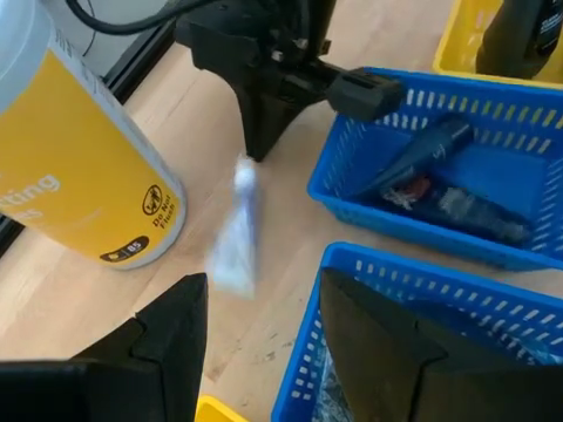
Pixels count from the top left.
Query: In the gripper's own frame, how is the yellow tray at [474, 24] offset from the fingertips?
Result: Right by 18.1 cm, up by 9.5 cm, forward by 22.7 cm
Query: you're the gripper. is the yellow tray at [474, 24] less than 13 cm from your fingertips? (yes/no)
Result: No
